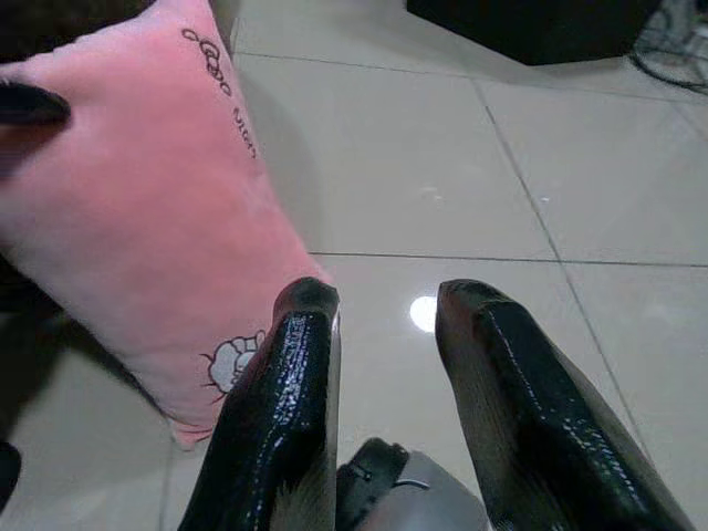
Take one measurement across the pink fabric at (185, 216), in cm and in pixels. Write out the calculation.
Physical span ~ 20.5 cm
Edges: (36, 281), (268, 181)
Span in pixels = sqrt((268 - 36)**2 + (281 - 181)**2) = 253 px
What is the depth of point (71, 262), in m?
0.327
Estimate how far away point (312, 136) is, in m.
0.785
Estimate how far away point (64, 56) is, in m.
0.284
